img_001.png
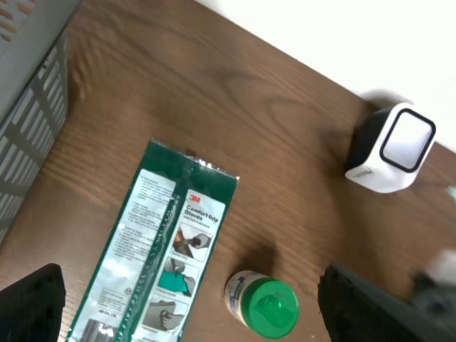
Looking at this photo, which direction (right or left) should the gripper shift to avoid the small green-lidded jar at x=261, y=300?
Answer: left
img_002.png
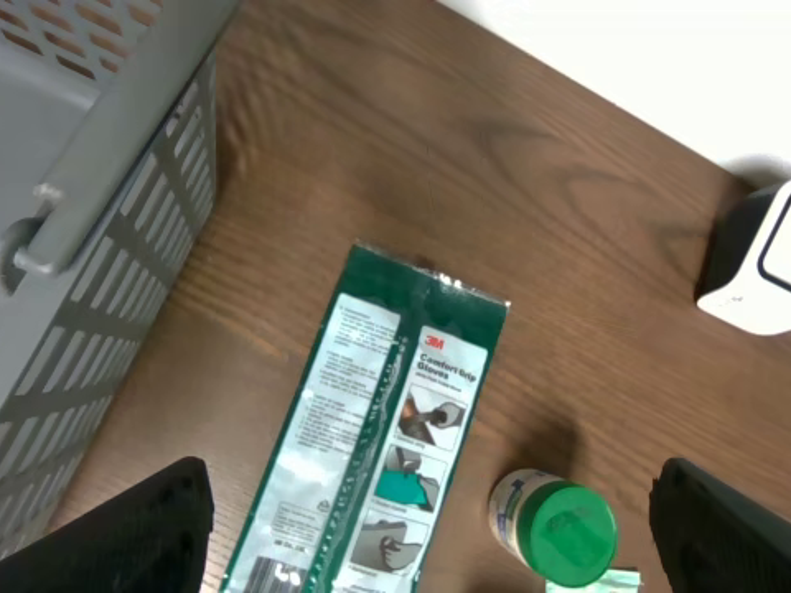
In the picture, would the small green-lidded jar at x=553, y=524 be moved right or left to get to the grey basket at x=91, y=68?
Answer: left
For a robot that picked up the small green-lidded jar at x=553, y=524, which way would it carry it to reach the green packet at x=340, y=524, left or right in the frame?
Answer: left
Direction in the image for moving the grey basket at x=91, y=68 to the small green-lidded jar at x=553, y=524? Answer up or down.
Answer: down
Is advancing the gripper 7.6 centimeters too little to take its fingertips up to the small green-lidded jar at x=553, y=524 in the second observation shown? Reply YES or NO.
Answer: YES
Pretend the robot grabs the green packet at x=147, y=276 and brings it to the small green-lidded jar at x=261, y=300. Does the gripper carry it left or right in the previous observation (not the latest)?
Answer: right
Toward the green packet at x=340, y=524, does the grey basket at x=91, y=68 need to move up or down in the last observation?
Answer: down
